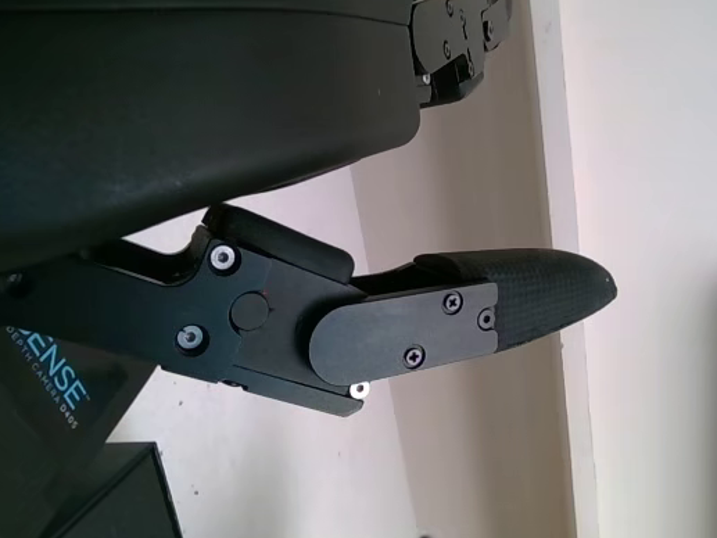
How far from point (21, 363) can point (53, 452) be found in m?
0.03

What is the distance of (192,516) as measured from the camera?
0.817 ft

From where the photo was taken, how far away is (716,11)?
1.237 feet

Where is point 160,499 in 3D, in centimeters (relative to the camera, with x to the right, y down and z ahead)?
(-6.8, 7.9, 18.8)

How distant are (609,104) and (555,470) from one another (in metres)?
0.36

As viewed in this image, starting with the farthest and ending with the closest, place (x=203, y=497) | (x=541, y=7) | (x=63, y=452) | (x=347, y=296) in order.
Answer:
(x=541, y=7) > (x=203, y=497) > (x=63, y=452) > (x=347, y=296)

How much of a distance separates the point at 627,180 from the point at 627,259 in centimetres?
6.8

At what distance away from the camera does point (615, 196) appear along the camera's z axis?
43.8 cm

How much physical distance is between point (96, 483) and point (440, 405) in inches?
16.98

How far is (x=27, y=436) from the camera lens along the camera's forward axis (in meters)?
0.14

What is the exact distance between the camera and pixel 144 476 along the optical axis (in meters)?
0.18

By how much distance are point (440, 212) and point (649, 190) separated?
170 millimetres

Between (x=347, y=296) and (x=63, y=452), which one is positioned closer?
(x=347, y=296)

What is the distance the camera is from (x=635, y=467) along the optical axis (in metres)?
0.52

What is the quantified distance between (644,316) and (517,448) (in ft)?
0.62

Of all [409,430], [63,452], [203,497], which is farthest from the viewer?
[409,430]

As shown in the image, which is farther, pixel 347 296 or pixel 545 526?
pixel 545 526

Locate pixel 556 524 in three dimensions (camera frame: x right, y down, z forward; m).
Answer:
(0.211, 0.271, 0.576)

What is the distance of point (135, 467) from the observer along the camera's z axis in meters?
0.18

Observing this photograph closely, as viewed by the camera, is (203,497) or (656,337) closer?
(203,497)

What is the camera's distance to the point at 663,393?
1.592 ft

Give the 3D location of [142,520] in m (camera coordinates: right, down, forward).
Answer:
(-0.070, 0.082, 0.180)

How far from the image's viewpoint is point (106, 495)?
166 mm
